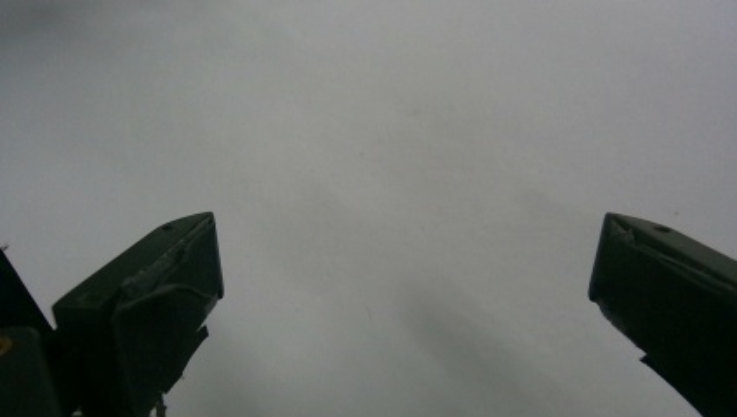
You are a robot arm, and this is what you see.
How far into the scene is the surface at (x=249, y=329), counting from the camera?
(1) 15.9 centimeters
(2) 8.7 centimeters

(1) 15.9 centimeters

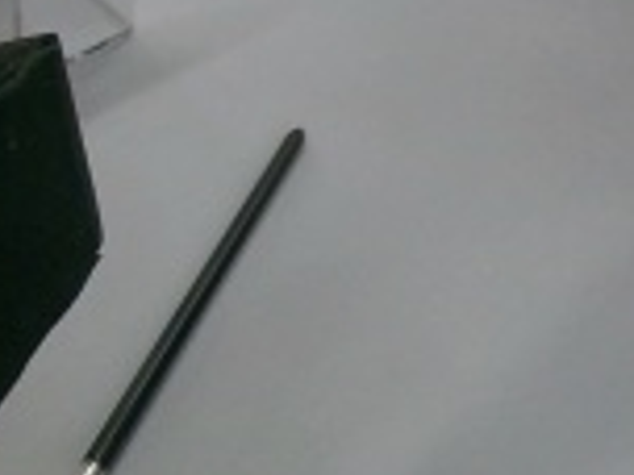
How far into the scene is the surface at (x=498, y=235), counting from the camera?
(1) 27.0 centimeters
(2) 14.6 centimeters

(1) 27.0 centimeters

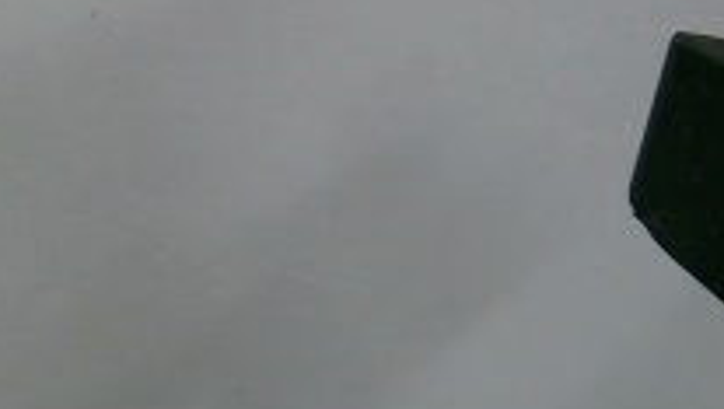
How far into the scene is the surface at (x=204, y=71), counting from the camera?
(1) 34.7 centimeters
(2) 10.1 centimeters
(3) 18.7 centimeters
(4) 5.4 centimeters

(3) 18.7 centimeters

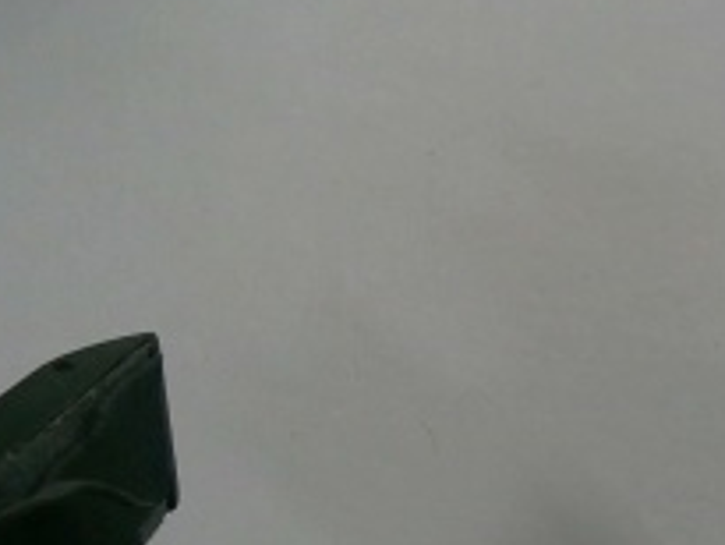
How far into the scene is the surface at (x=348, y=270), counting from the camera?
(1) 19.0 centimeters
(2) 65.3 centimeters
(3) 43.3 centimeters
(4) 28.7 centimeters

(1) 19.0 centimeters

